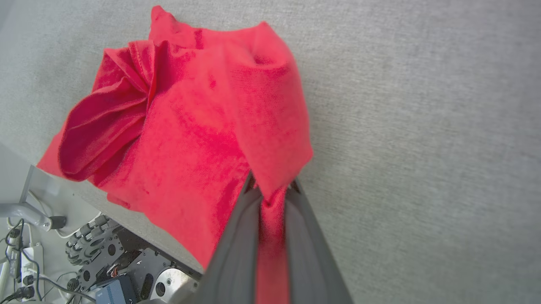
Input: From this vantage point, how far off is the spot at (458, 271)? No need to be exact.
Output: 12 cm
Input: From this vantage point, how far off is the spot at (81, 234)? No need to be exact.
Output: 44 cm
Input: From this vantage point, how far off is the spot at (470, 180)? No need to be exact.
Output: 12 cm
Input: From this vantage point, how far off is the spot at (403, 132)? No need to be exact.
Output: 13 cm
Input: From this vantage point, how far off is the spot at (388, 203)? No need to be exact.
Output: 13 cm
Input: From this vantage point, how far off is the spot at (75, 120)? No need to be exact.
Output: 16 cm
